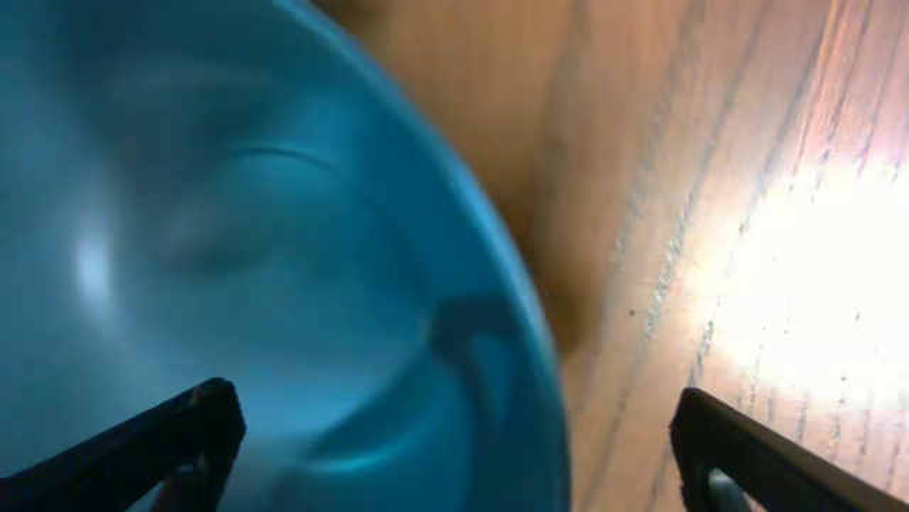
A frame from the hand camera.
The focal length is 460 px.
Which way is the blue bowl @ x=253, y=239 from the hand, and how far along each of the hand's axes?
Left: 2.3 inches, up: 0.7 inches, forward: 2.1 inches
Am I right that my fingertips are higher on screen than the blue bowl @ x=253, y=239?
No
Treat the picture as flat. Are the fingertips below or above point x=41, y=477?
Above
